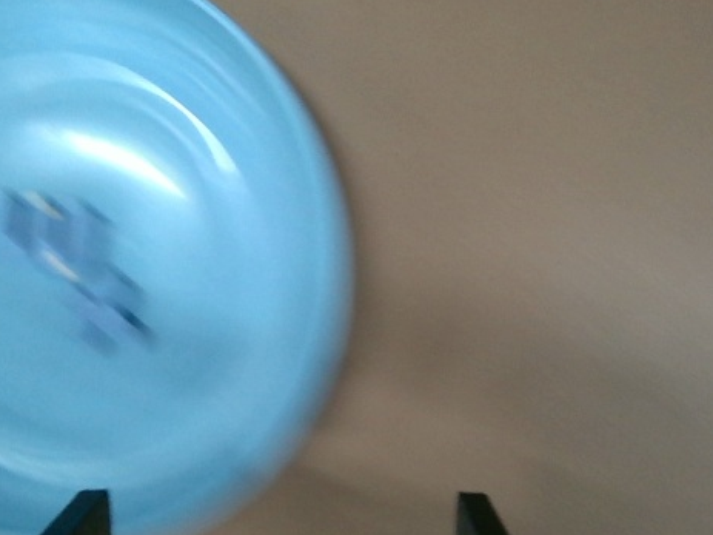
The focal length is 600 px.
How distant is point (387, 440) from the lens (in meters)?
0.217

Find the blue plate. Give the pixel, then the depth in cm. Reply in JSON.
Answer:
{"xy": [210, 389], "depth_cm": 20.7}

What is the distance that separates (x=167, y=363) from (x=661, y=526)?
0.625 ft

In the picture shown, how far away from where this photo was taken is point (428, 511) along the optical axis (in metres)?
0.219

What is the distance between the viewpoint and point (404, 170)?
0.210m

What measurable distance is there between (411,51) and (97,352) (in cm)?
15.2

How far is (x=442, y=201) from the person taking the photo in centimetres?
21.0

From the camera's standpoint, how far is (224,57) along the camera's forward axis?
0.623ft

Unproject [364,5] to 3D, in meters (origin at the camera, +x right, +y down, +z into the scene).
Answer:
(0.002, -0.088, 0.205)

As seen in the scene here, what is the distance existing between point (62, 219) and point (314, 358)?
0.102 m

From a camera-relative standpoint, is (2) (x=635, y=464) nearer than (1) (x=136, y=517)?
No

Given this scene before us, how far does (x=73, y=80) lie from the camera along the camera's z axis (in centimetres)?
20.2

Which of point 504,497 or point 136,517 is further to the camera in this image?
point 504,497

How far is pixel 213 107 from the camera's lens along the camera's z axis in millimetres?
198

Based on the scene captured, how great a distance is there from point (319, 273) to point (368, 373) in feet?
0.148

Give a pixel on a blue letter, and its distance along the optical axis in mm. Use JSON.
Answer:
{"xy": [77, 265], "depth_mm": 206}

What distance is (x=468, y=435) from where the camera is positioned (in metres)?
0.217

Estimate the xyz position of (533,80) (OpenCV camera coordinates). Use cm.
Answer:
(5.9, -6.2, 20.7)
